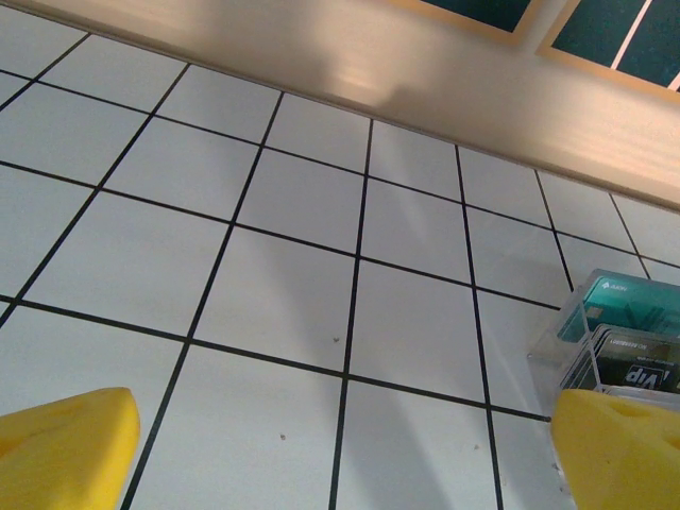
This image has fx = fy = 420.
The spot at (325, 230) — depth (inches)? 13 in.
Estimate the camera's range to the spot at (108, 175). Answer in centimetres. 32 cm.
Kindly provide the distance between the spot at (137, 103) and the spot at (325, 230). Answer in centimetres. 21 cm.
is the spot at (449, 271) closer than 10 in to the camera No.
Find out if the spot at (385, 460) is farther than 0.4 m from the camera No.
